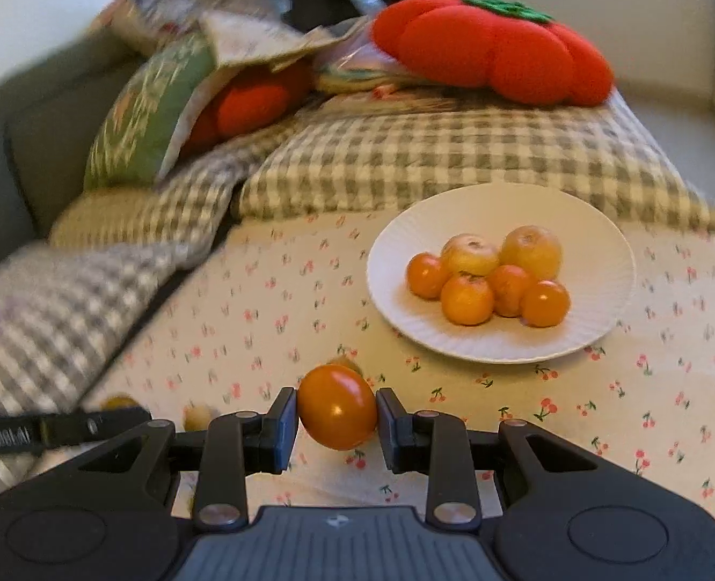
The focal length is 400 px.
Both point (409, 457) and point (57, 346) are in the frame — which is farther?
point (57, 346)

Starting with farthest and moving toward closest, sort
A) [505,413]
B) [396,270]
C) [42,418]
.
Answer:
[396,270] → [505,413] → [42,418]

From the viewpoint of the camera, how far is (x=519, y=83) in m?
0.42

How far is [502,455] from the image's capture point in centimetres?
8.3

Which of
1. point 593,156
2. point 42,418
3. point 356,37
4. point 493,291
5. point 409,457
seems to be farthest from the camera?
point 356,37

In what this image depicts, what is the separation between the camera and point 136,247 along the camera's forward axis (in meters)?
0.46

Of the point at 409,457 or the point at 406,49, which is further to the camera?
the point at 406,49

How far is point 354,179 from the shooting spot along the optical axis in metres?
0.45

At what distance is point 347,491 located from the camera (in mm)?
226

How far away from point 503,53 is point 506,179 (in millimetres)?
178

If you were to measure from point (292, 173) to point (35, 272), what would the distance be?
457 millimetres

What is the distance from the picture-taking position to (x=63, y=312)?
1.196 feet

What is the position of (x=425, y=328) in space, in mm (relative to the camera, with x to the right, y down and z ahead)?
(46, 25, 265)

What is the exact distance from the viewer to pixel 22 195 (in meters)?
0.63

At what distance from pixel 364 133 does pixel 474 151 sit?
0.15m

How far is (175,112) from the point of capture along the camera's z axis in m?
0.52

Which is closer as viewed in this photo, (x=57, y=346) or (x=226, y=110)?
(x=57, y=346)

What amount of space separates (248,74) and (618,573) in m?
0.73

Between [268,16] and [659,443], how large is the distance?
3.841 ft

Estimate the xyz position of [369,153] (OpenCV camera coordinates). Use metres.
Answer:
(0.015, -0.160, 0.447)

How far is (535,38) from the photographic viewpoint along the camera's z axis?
1.290ft

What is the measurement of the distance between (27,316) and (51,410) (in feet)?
0.49

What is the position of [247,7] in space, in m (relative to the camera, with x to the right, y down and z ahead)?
(-0.291, -0.790, 0.870)
